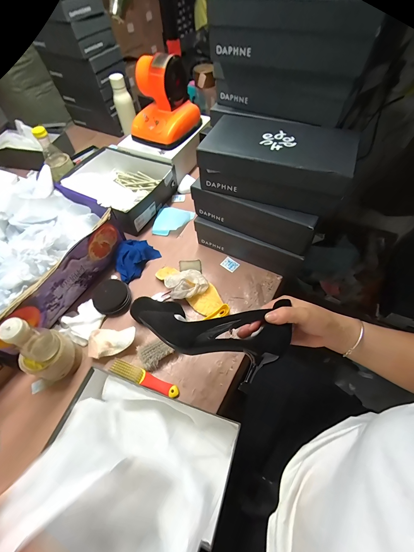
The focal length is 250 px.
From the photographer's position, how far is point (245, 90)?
53.4 cm

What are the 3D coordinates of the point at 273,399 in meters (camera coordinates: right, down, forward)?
(0.129, 0.240, 0.477)

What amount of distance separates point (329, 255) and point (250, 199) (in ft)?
1.996

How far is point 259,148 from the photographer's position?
1.581 ft

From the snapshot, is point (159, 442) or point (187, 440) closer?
point (159, 442)

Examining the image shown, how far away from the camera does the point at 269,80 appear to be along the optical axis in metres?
0.486

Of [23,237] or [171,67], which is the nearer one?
[23,237]

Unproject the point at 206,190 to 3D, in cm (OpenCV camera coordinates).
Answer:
(-0.2, -19.7, 56.8)

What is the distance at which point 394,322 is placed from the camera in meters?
0.905

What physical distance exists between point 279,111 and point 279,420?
2.071 feet

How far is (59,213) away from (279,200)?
0.575 m

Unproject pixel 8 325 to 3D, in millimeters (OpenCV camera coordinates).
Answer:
(-330, 82, 409)

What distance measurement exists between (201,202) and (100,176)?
1.424 feet

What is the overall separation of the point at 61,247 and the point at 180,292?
357 mm

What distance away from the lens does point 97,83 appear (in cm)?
89.3

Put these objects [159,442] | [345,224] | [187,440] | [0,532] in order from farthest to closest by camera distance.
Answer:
[345,224] > [187,440] > [159,442] > [0,532]

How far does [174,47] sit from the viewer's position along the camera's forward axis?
0.703 m

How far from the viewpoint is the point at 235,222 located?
0.602 metres

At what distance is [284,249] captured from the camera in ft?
1.902

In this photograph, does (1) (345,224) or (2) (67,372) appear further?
(1) (345,224)

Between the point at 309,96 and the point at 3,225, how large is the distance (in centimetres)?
75.7

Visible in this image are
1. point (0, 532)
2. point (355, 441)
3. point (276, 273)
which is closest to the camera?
point (0, 532)

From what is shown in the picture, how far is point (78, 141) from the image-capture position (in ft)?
3.752
